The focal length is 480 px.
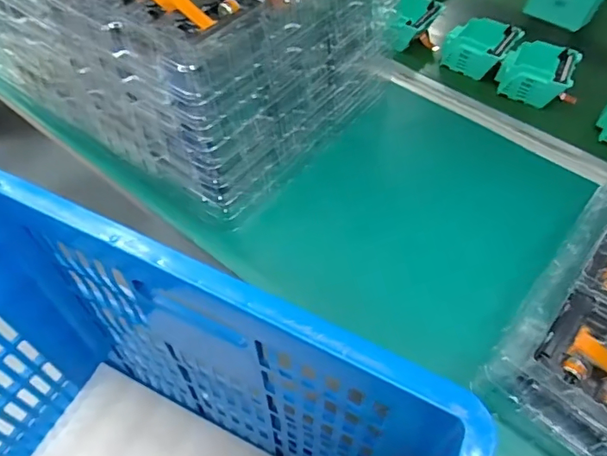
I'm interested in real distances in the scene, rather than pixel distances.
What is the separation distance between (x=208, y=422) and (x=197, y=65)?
0.481 m

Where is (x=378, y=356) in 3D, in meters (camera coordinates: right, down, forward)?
(0.050, 0.085, 0.318)

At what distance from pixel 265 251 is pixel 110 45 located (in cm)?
22.2

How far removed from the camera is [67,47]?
15.99 inches

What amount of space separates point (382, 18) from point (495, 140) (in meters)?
0.175

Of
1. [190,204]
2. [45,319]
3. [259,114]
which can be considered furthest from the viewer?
[45,319]

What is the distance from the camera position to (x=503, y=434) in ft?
1.087

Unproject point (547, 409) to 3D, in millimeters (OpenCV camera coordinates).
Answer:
(162, 120, 311)

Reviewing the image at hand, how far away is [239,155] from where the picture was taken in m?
0.412

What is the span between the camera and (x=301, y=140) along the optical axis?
1.565ft

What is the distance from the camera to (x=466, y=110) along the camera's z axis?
1.813 feet

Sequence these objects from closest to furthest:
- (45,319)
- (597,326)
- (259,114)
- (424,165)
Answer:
(597,326) → (259,114) → (424,165) → (45,319)

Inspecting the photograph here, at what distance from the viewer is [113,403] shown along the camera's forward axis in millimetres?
681

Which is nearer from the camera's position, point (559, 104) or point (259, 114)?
point (259, 114)

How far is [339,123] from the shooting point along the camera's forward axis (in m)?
0.522

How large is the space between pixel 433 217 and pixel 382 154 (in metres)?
0.092

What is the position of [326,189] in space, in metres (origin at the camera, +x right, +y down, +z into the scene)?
(0.026, -0.042, 0.524)

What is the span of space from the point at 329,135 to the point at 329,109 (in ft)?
0.099

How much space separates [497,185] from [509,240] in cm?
5.9

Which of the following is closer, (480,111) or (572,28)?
(480,111)

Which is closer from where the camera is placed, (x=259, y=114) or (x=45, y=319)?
(x=259, y=114)

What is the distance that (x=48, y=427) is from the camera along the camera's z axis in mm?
673

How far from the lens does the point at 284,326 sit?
0.339 metres
